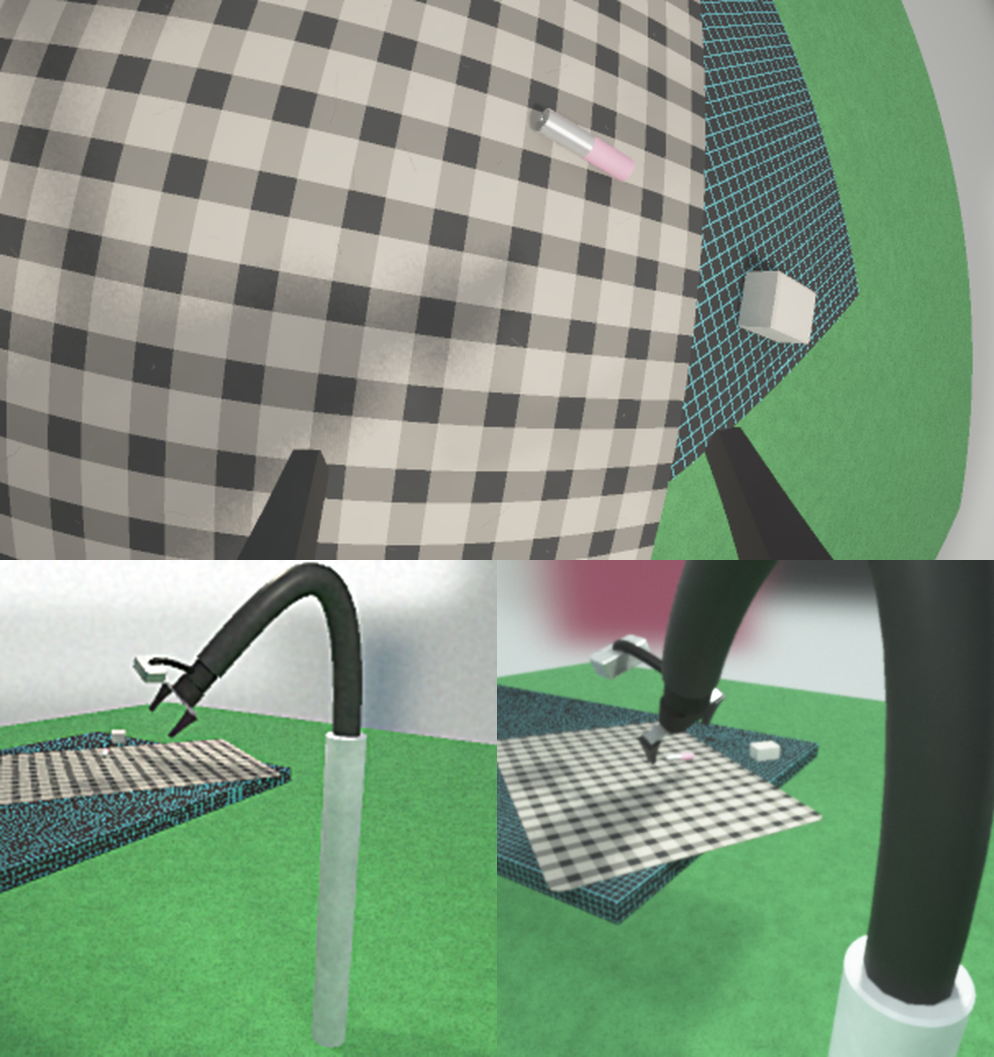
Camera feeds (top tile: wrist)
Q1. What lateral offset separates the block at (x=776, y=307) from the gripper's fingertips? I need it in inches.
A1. right by 5.5 in

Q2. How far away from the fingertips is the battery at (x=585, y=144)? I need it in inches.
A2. 4.9 in

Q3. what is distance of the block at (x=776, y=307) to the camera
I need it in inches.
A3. 8.4 in

